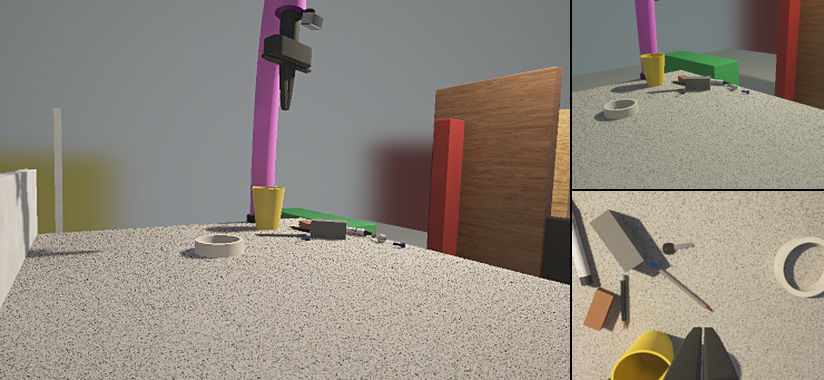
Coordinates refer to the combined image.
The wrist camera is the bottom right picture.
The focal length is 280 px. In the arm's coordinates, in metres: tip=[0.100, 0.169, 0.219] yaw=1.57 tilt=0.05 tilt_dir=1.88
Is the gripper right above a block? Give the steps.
Block: at (619, 240)
Spot straight below the gripper: (696, 270)
Offset right in the picture ≈ -0.110 m
Offset up in the picture ≈ 0.047 m
Picture right, in the arm's axes = (cos(yaw), sin(yaw)) = (cos(1.57), sin(1.57)) = (0.001, 1.000)
Picture up, in the arm's axes = (-sin(yaw), cos(yaw)) = (-1.000, 0.001)
Move = offset right · picture right + offset up · picture up = -0.110 · (0.001, 1.000) + 0.047 · (-1.000, 0.001) = (-0.047, -0.110) m
New position = tip + move = (0.100, 0.169) + (-0.047, -0.110) = (0.053, 0.059) m
Distance to move = √((-0.047)² + (-0.110)²) = 0.120 m
Lined up (within 0.02 m)? 0.120 ≥ 0.02, so no
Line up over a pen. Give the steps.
Pen: at (680, 286)
Spot straight below the gripper: (696, 270)
Offset right in the picture ≈ -0.026 m
Offset up in the picture ≈ -0.023 m
Picture right, in the arm's axes = (cos(yaw), sin(yaw)) = (cos(1.57), sin(1.57)) = (0.001, 1.000)
Picture up, in the arm's axes = (-sin(yaw), cos(yaw)) = (-1.000, 0.001)
Move = offset right · picture right + offset up · picture up = -0.026 · (0.001, 1.000) + (-0.023) · (-1.000, 0.001) = (0.023, -0.026) m
New position = tip + move = (0.100, 0.169) + (0.023, -0.026) = (0.123, 0.143) m
Distance to move = √(0.023² + (-0.026)²) = 0.035 m
Lined up already (within 0.02 m)? 0.035 ≥ 0.02, so no
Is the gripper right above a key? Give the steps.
Key: at (673, 247)
Spot straight below the gripper: (696, 270)
Offset right in the picture ≈ -0.036 m
Offset up in the picture ≈ 0.036 m
Picture right, in the arm's axes = (cos(yaw), sin(yaw)) = (cos(1.57), sin(1.57)) = (0.001, 1.000)
Picture up, in the arm's axes = (-sin(yaw), cos(yaw)) = (-1.000, 0.001)
Move = offset right · picture right + offset up · picture up = -0.036 · (0.001, 1.000) + 0.036 · (-1.000, 0.001) = (-0.036, -0.036) m
New position = tip + move = (0.100, 0.169) + (-0.036, -0.036) = (0.064, 0.133) m
Distance to move = √((-0.036)² + (-0.036)²) = 0.051 m
Lined up (within 0.02 m)? 0.051 ≥ 0.02, so no
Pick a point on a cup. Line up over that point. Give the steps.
Cup: at (642, 368)
Spot straight below the gripper: (696, 270)
Offset right in the picture ≈ -0.085 m
Offset up in the picture ≈ -0.157 m
Picture right, in the arm's axes = (cos(yaw), sin(yaw)) = (cos(1.57), sin(1.57)) = (0.001, 1.000)
Picture up, in the arm's axes = (-sin(yaw), cos(yaw)) = (-1.000, 0.001)
Move = offset right · picture right + offset up · picture up = -0.085 · (0.001, 1.000) + (-0.157) · (-1.000, 0.001) = (0.157, -0.085) m
New position = tip + move = (0.100, 0.169) + (0.157, -0.085) = (0.257, 0.084) m
Distance to move = √(0.157² + (-0.085)²) = 0.179 m
Lined up already (within 0.02 m)? 0.179 ≥ 0.02, so no
